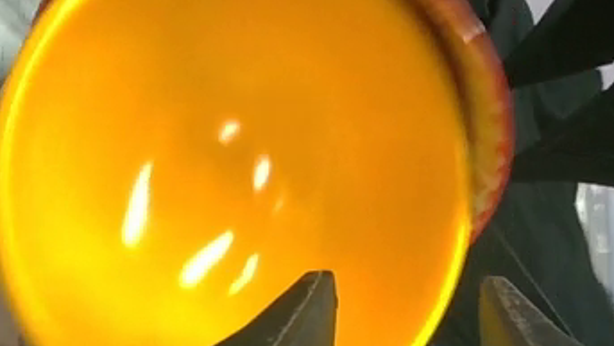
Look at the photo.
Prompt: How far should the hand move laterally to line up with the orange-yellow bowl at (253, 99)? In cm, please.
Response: From here, 3.6cm left.

